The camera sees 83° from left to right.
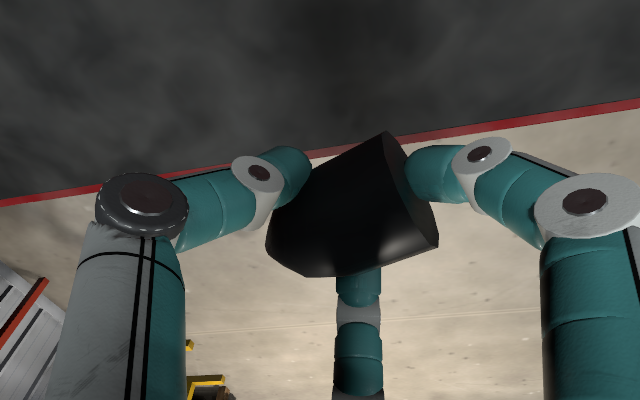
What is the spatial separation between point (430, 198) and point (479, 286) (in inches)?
77.29

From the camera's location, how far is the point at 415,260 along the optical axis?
5.740 ft

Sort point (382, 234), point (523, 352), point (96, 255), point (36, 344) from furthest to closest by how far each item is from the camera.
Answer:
1. point (523, 352)
2. point (36, 344)
3. point (382, 234)
4. point (96, 255)

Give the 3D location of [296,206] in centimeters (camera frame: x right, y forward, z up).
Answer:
(-0.8, 11.8, -0.2)

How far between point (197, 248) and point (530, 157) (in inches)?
71.41

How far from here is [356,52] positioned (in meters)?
0.20

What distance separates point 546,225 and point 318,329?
229.7 centimetres

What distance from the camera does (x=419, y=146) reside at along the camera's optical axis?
132.2 centimetres

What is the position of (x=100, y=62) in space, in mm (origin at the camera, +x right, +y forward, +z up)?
(-128, 213, 80)

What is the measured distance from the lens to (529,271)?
5.789ft

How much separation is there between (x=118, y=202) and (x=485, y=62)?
200 mm

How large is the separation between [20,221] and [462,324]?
7.683ft

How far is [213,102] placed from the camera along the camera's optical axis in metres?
0.23

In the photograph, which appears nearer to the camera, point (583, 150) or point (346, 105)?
point (346, 105)

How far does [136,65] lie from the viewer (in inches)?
8.38

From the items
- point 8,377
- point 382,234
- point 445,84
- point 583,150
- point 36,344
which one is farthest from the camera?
point 36,344

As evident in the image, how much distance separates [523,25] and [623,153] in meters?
1.48

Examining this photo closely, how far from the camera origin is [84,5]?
19.2 cm

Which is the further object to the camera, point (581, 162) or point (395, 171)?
point (581, 162)

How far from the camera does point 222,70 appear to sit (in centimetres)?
21.2

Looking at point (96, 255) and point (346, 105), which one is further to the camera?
point (346, 105)

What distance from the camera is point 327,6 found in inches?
7.37

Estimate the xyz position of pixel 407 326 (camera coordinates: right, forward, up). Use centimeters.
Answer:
(51.8, 215.6, -74.8)
